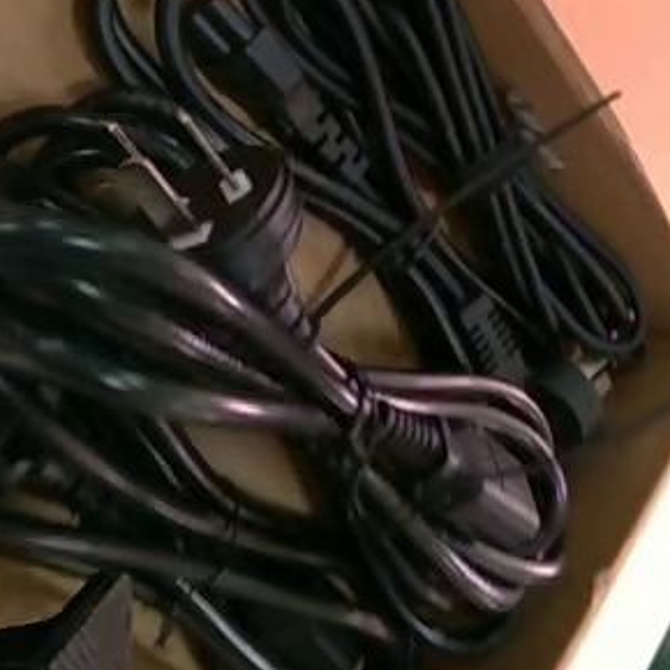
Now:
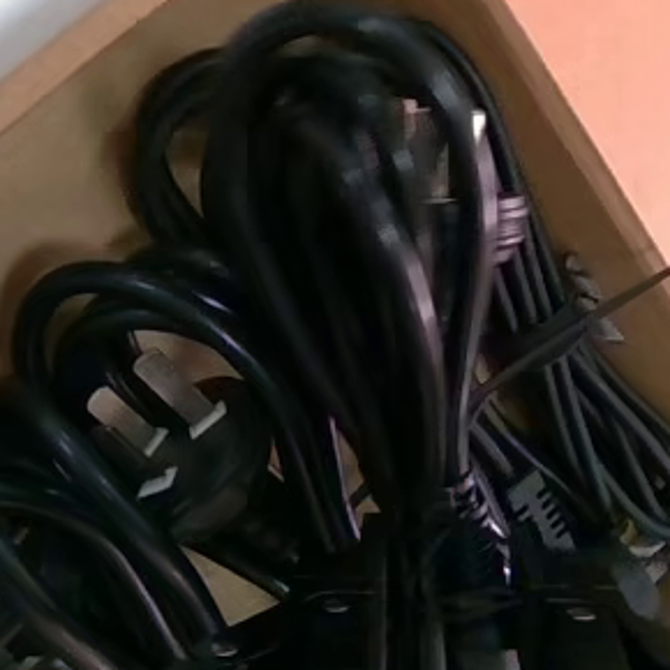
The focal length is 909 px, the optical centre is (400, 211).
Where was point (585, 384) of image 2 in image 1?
[529, 211]
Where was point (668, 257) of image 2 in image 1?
[603, 89]
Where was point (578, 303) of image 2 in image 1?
[519, 134]
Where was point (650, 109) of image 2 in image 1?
out of view
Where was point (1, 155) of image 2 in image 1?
out of view
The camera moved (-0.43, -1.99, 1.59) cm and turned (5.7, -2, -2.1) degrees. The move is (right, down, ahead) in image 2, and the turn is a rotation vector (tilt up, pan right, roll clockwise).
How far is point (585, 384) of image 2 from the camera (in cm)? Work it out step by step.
Match in image 1: (529, 211)
Lens distortion: small
Without the rotation = (529, 211) rotated by (-5.7, 2, 2.1) degrees = (561, 307)
Parallax in y = 307 - 384 = -77 px
Pixels from centre = 307 - 211 = 96 px
Depth = (focal length * move down - pixels from centre * move ahead) / parallax = (909 * (-1.99) - 96 * 1.59) / (-77) = (-1808.91 - 152.64) / (-77) = -1961.55 / (-77) = 25.5 cm
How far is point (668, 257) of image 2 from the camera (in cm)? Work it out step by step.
Match in image 1: (603, 89)
Lens distortion: small
Without the rotation = (603, 89) rotated by (-5.7, 2, 2.1) degrees = (638, 188)
Parallax in y = 188 - 257 = -69 px
Pixels from centre = 188 - 211 = -23 px
Depth = (focal length * move down - pixels from centre * move ahead) / parallax = (909 * (-1.99) - (-23) * 1.59) / (-69) = (-1808.91 - (-36.57)) / (-69) = -1772.34 / (-69) = 25.7 cm
